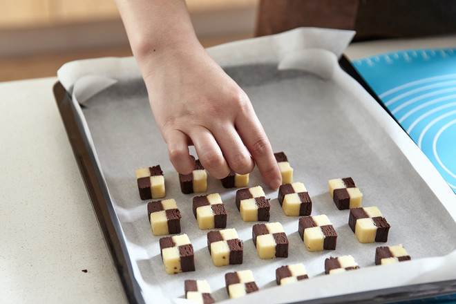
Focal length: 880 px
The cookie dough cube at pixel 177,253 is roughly 2.7cm across.
